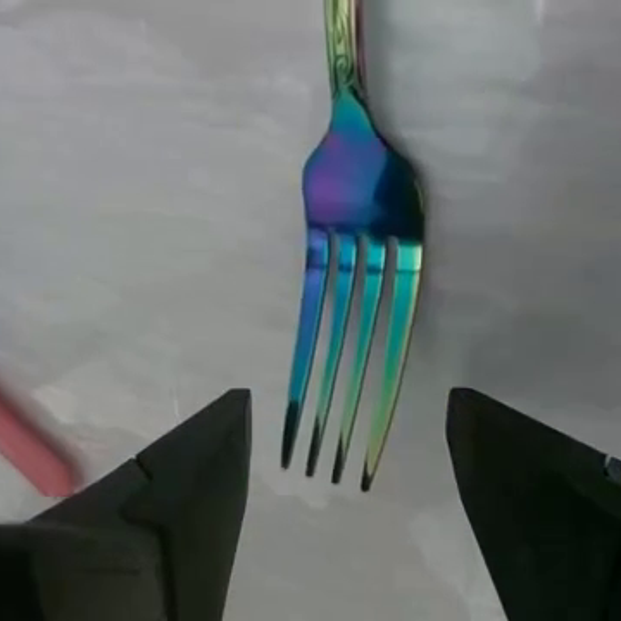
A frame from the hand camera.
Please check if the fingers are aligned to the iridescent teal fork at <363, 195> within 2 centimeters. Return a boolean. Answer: false
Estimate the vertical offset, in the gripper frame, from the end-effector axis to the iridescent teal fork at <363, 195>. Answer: 1.5 inches up
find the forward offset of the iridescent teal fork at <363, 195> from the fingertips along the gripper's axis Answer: 0.5 inches
